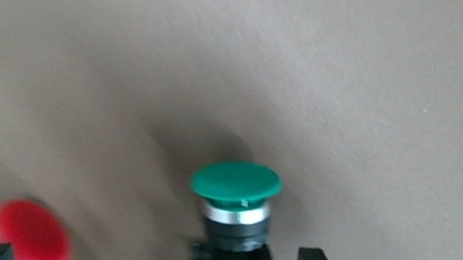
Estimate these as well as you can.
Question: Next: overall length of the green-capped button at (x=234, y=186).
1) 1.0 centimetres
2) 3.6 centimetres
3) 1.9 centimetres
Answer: 2

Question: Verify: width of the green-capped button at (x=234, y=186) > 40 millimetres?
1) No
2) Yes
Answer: 1

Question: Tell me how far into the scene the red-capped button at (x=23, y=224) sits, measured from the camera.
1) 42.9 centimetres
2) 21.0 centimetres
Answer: 2

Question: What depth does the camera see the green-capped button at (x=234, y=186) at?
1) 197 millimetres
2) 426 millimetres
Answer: 1

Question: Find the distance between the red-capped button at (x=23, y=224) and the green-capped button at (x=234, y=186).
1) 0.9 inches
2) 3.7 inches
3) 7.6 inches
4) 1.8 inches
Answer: 2

